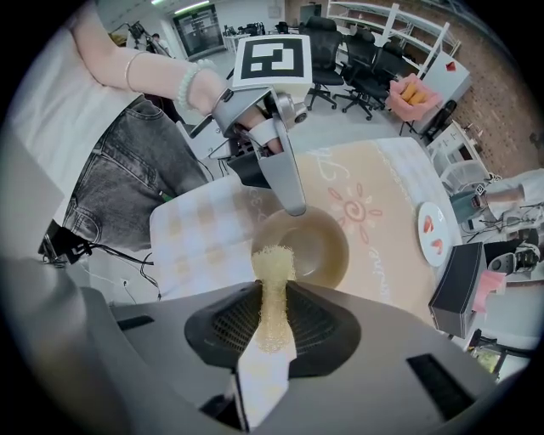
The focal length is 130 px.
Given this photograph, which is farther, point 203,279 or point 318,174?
point 318,174

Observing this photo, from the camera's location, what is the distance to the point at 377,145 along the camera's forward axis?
247mm

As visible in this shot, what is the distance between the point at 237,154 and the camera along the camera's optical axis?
0.154 m

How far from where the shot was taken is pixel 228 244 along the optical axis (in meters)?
0.203

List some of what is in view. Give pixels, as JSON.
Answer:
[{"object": "pale yellow mesh scrubber", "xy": [274, 264]}]

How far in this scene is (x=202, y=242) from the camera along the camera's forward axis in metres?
0.205

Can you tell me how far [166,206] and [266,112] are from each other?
26.5 centimetres

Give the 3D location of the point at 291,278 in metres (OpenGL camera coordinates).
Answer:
(0.016, -0.055, -0.112)

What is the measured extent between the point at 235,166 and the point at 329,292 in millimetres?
180

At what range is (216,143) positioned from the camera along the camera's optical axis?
126 mm

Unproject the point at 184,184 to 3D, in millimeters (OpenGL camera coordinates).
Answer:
(-246, 94, -299)

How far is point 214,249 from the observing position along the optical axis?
0.201m

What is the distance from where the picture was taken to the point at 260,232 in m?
0.160

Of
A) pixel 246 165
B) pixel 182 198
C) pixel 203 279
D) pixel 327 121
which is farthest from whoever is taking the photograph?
pixel 327 121

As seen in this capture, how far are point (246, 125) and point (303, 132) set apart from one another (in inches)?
57.84

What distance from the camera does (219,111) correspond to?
0.087 metres

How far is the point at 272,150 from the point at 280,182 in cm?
3.3

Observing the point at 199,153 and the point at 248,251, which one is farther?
the point at 248,251
